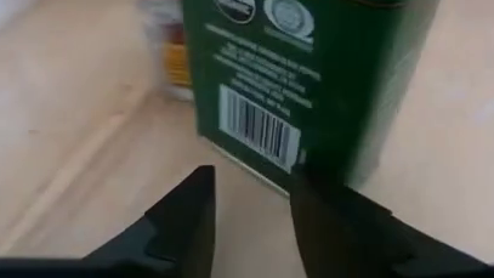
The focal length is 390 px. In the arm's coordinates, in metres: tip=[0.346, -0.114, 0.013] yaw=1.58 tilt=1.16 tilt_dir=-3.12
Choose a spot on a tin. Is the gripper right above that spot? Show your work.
Tin: at (312, 28)
Going straight down, the gripper lands at: (241, 212)
Offset right in the image ≈ 0.013 m
Offset up in the image ≈ -0.001 m
Image right, in the arm's axes = (cos(yaw), sin(yaw)) = (cos(1.58), sin(1.58)) = (-0.009, 1.000)
Image up, in the arm's axes = (-sin(yaw), cos(yaw)) = (-1.000, -0.009)
Move = offset right * image right + offset up * image up = 0.013 * (-0.009, 1.000) + (-0.001) * (-1.000, -0.009) = (0.001, 0.013) m
New position = tip + move = (0.346, -0.114) + (0.001, 0.013) = (0.347, -0.101) m
Length of the move = sqrt(0.001^2 + 0.013^2) = 0.013 m
Lined up (within 0.02 m)? 0.013 < 0.02, so yes
